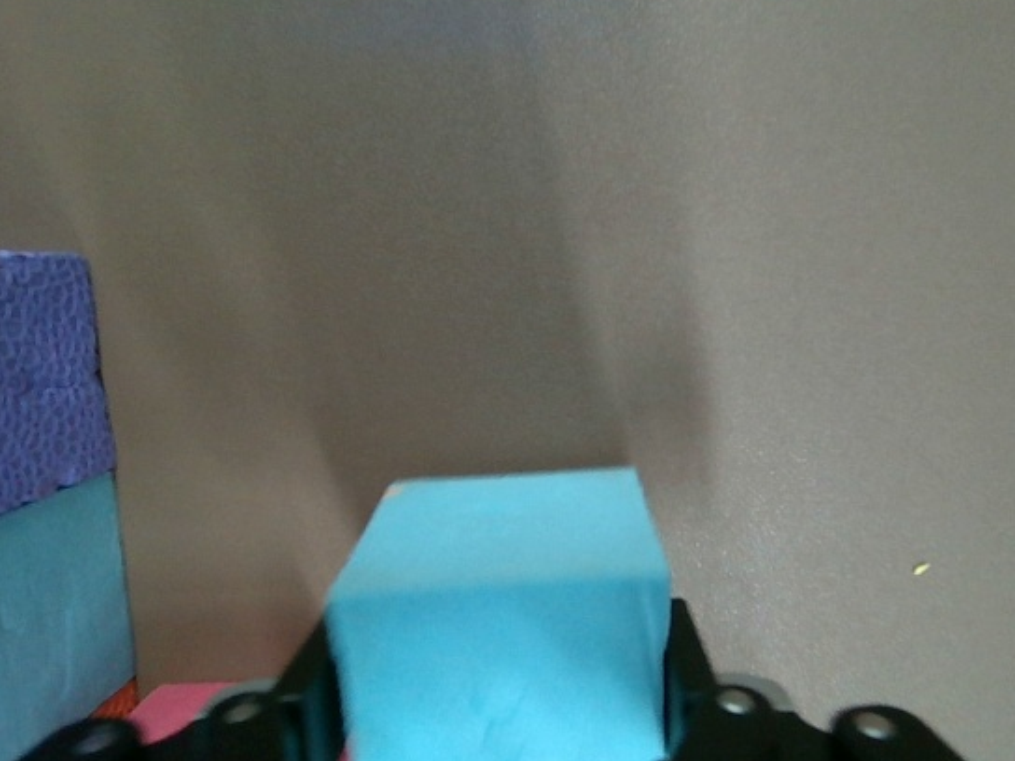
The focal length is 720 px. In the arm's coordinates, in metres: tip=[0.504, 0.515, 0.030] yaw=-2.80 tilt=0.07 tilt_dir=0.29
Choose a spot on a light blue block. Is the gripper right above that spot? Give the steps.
Light blue block: pixel (500, 631)
Where the gripper would land: (509, 625)
Offset right in the picture ≈ 0.002 m
Offset up in the picture ≈ 0.013 m
Picture right, in the arm's axes = (cos(yaw), sin(yaw)) = (cos(-2.80), sin(-2.80)) = (-0.942, -0.335)
Picture up, in the arm's axes = (-sin(yaw), cos(yaw)) = (0.335, -0.942)
Move = offset right * picture right + offset up * picture up = 0.002 * (-0.942, -0.335) + 0.013 * (0.335, -0.942) = (0.002, -0.013) m
Target = tip + move = (0.504, 0.515) + (0.002, -0.013) = (0.506, 0.502) m
Distance to move = sqrt(0.002^2 + (-0.013)^2) = 0.013 m
Lined up (within 0.02 m)? 0.013 < 0.02, so yes
